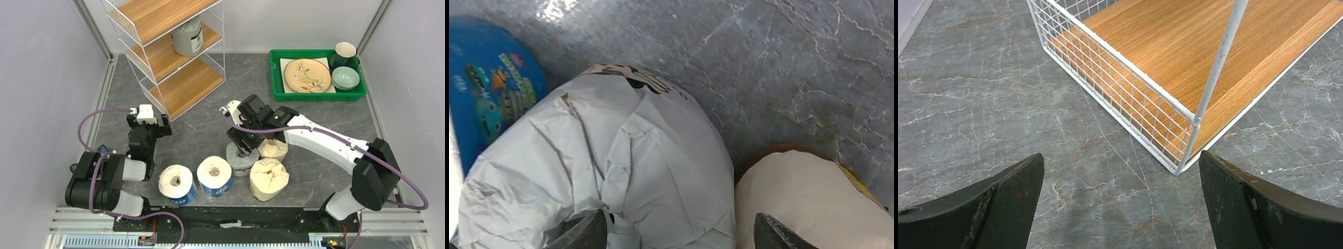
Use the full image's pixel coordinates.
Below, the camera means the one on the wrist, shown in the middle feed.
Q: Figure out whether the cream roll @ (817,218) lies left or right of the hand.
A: Right
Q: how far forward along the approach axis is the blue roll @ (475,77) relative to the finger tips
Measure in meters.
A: 0.056m
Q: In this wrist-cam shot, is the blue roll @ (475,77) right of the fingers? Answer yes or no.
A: No
